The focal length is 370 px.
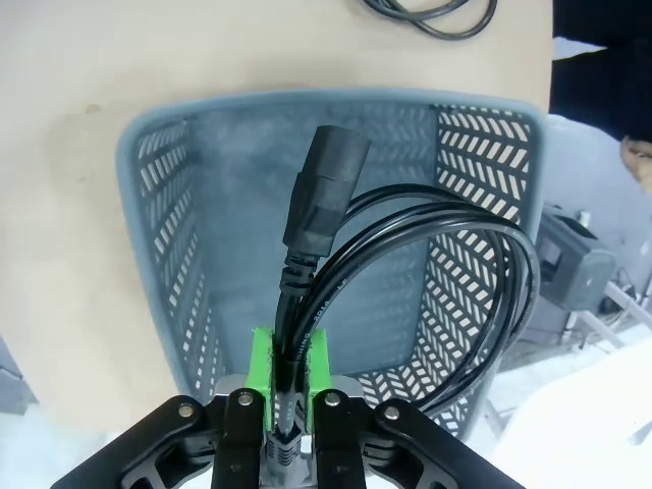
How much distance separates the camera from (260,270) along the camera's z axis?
12.42 inches

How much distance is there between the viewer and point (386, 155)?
0.954 ft

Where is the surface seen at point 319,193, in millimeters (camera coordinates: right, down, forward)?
(-2, -21, 126)

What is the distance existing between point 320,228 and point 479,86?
0.24 m

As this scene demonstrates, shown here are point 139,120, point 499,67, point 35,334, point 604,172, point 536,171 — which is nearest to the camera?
point 139,120

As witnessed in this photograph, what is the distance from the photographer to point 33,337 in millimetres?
302

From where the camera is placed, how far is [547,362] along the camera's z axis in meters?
1.78

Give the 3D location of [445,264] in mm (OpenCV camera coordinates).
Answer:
(103, 9, 309)

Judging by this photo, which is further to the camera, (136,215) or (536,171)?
(536,171)

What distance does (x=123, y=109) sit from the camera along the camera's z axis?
237 millimetres

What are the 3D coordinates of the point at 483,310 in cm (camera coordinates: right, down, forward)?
(11.8, 4.3, 26.0)

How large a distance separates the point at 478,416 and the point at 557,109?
0.70 m

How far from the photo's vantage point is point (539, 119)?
17.1cm

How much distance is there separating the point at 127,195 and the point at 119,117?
0.14 meters

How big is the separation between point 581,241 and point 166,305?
133.8 cm

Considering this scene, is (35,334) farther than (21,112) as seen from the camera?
Yes

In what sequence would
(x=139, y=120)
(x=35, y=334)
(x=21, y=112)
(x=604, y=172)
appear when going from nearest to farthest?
1. (x=139, y=120)
2. (x=21, y=112)
3. (x=35, y=334)
4. (x=604, y=172)

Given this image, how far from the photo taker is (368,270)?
33.8cm

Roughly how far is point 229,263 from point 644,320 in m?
1.73

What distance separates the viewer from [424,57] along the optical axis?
0.863 ft

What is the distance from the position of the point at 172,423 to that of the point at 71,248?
26.4cm

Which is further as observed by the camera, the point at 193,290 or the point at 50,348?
the point at 50,348

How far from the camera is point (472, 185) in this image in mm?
256
